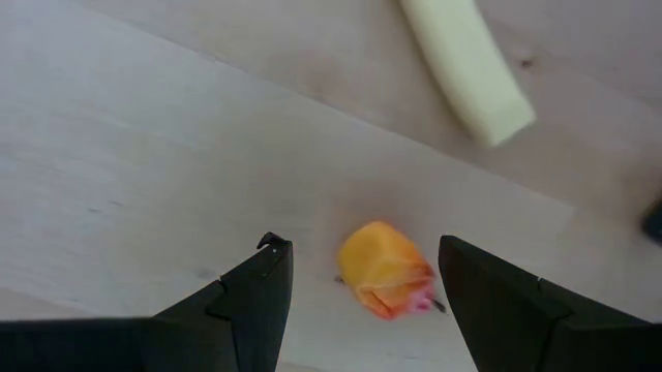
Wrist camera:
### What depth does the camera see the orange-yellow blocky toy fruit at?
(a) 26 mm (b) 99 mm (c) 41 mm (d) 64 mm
(b) 99 mm

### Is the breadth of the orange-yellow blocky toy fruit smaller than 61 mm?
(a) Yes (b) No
(a) Yes

